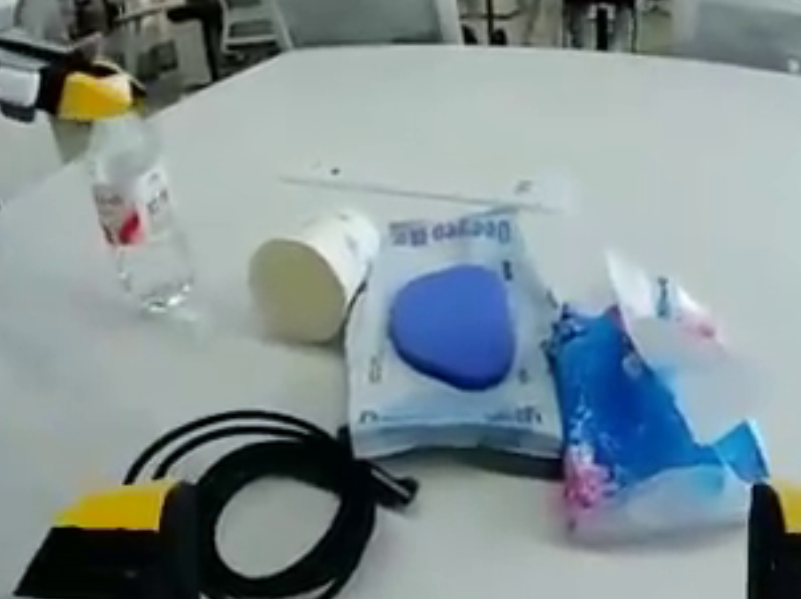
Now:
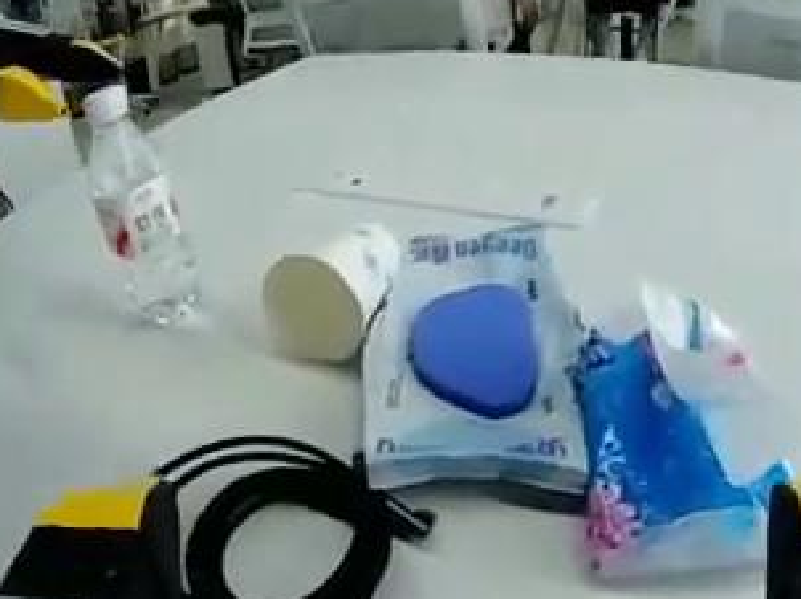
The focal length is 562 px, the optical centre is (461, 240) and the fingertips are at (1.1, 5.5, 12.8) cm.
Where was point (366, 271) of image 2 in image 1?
[347, 253]
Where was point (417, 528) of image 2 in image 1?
[401, 495]
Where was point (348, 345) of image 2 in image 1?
[331, 325]
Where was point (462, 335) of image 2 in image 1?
[440, 312]
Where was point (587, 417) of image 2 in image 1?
[561, 386]
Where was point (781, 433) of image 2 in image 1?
[746, 394]
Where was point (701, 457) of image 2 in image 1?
[669, 419]
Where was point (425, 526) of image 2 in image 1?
[408, 493]
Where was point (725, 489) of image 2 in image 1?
[693, 448]
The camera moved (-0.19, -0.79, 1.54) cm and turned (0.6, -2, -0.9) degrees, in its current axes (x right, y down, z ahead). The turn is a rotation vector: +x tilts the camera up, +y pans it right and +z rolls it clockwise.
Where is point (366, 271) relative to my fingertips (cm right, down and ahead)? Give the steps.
In image 1: (347, 253)
Lens distortion: small
With the camera's turn undone = (347, 253) rotated by (-0.6, 2, 0.9) degrees = (367, 257)
Shift in y = 257 − 271 = -14 px
Pixels from centre = 257 − 240 = 17 px
Depth = (focal length × move down − pixels from centre × move ahead) / shift = (562 × (-0.79) − 17 × 1.54) / (-14) = (-443.98 − 26.18) / (-14) = -470.16 / (-14) = 33.6 cm
Right of the camera = (x − centre x) × depth / focal length = (366 − 461) × 33.6 / 562 = -5.7 cm
Down from the camera = (y − centre y) × depth / focal length = (271 − 240) × 33.6 / 562 = 1.9 cm
From the fingertips = (right, down, depth) − fingertips = (-5.7, 1.9, 33.6) − (1.1, 5.5, 12.8) = (-6.8, -3.6, 20.8) cm
Between the fingers? no
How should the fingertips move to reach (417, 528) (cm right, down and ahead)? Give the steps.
In image 1: (401, 495)
Lens distortion: too large to triangulate
Depth by eye ≈ 23.4 cm
Right of the camera ≈ -2.0 cm
Down from the camera ≈ 13.3 cm
From the fingertips = (right, down, depth) − fingertips = (-2.0, 13.3, 23.4) − (1.1, 5.5, 12.8) = (-3.1, 7.8, 10.6) cm
Between the fingers? no
